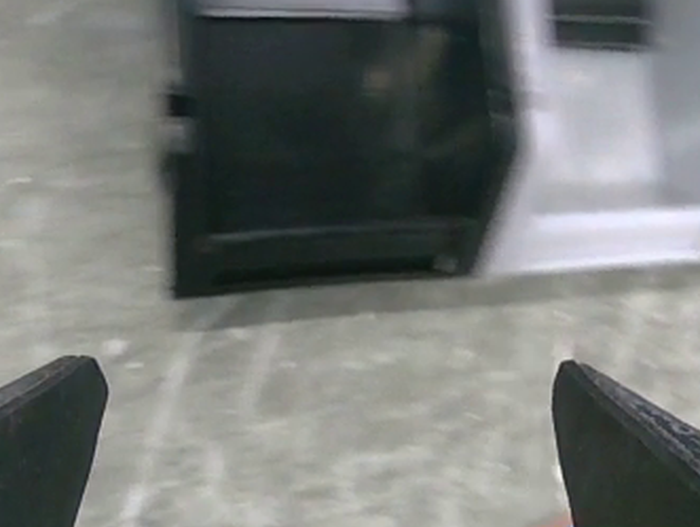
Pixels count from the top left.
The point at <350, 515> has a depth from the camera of 33 centimeters.
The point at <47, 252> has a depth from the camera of 31 centimeters.
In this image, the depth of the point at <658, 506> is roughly 11 centimeters.
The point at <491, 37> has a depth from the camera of 28 centimeters.
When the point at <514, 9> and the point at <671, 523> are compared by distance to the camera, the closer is the point at <671, 523>.
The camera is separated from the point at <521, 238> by 31 centimeters.
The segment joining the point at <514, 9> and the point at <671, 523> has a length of 22 centimeters.
